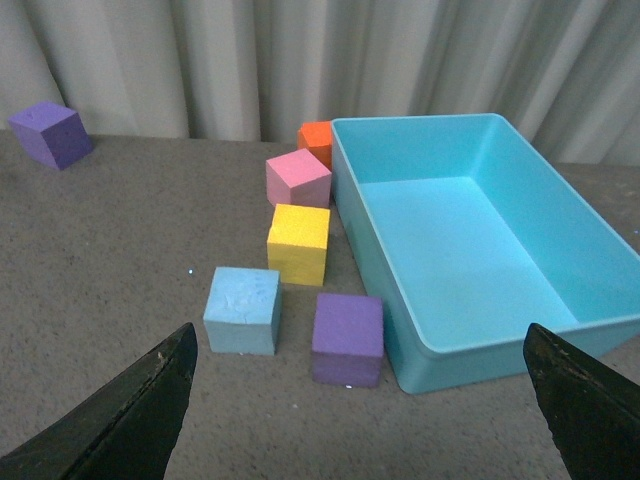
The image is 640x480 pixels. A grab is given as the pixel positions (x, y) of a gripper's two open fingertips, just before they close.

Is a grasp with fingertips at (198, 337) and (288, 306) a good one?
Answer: Yes

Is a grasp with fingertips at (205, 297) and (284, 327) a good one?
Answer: Yes

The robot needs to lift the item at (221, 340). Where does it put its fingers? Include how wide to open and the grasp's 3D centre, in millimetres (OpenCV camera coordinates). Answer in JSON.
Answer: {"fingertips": [[202, 310], [288, 315]], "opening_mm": 80, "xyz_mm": [-70, 64, 372]}

